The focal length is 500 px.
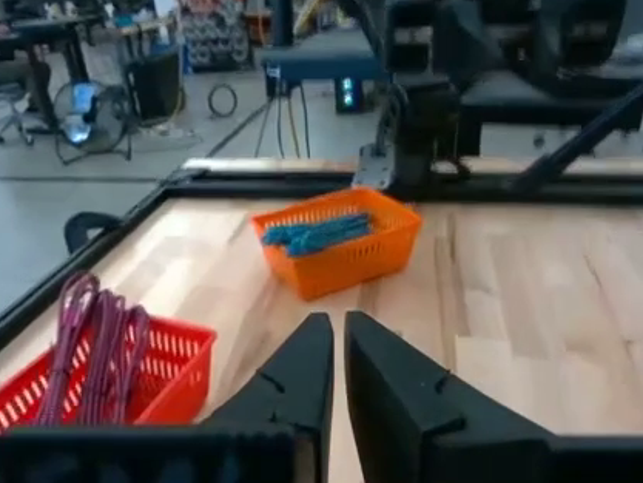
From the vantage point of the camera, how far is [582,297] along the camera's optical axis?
1.562 feet

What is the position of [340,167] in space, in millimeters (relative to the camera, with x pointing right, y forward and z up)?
(28, 798, 117)

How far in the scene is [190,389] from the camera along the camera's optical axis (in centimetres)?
34.2

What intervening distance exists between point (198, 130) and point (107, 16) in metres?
1.07

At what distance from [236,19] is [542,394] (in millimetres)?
4406

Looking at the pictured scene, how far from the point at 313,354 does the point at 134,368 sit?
1.016 ft

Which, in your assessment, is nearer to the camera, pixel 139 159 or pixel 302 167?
pixel 302 167

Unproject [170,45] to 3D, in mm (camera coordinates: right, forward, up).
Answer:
(-1291, 4173, 1668)

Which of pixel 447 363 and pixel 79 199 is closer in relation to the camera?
pixel 447 363

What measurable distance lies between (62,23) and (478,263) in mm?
3837

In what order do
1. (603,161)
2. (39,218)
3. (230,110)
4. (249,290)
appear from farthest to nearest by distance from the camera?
(230,110), (39,218), (603,161), (249,290)

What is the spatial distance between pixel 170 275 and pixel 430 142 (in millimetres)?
363

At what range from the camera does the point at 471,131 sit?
0.91 meters

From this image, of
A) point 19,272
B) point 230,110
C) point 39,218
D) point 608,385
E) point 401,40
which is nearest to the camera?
point 608,385

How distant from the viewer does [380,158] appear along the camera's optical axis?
75.2 cm

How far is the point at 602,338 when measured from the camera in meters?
0.42

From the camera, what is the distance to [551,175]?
647 millimetres

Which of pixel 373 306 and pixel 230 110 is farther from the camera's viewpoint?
pixel 230 110

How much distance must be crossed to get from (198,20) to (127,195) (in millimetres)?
2090

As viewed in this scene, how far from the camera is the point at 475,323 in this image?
0.45 meters

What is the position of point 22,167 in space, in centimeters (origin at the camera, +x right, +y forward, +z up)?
(-218.8, 349.7, 54.1)

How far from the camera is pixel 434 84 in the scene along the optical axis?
59.5 centimetres

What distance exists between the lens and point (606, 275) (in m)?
0.51
